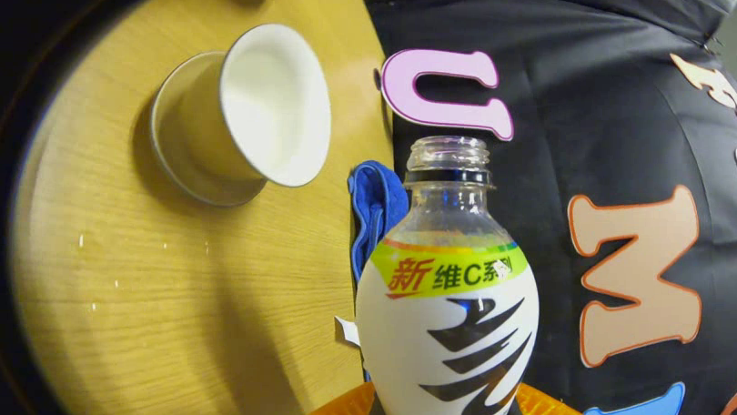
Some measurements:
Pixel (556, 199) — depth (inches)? It's 20.7 inches away.
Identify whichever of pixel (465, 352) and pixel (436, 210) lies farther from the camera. The more distant is pixel (436, 210).
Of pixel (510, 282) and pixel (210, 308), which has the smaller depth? Pixel (510, 282) sits closer.
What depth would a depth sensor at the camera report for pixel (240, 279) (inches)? That's 8.1 inches.
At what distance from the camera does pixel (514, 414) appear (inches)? Close to 2.9 inches.
